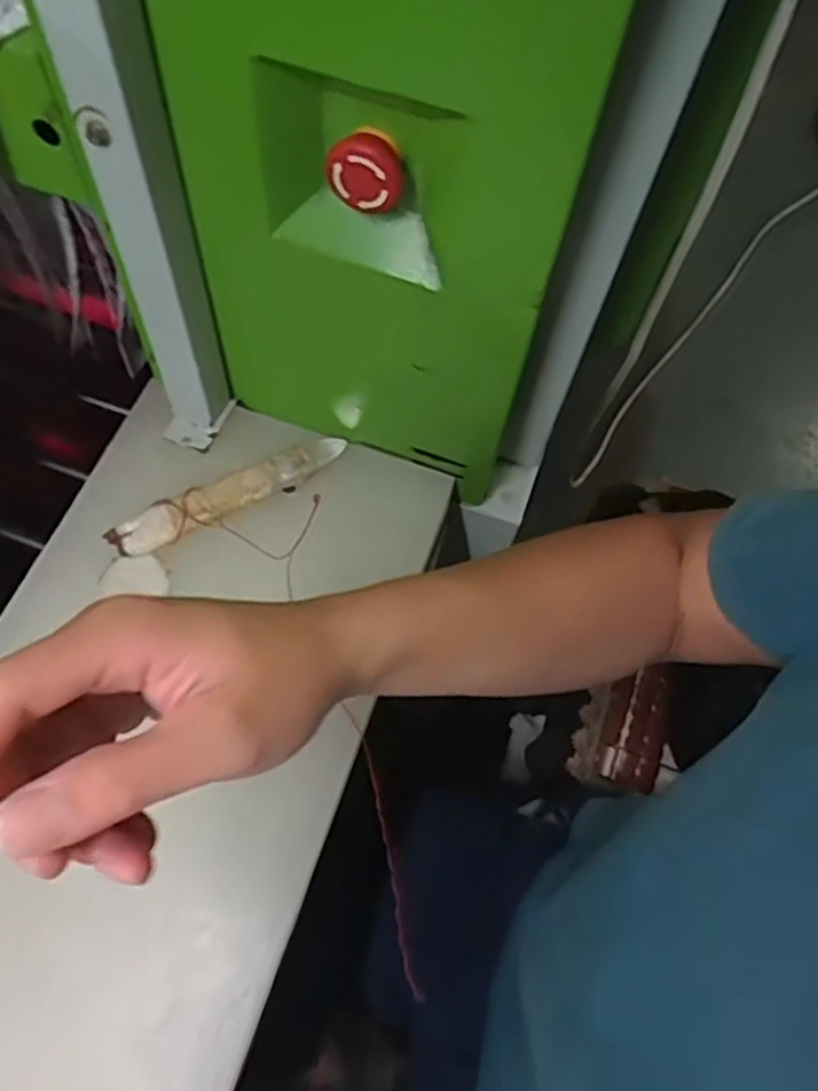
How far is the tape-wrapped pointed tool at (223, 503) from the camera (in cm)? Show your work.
Edge pixels: (113, 546), (343, 440)
Actual span across the view: about 17.3 cm
Span in pixels = sqrt((343 - 113)^2 + (546 - 440)^2) = 253 px
Focal length: about 790 px
Depth = focal length * actual span / span in pixels = 790 * 17.3 / 253 = 54.0 cm
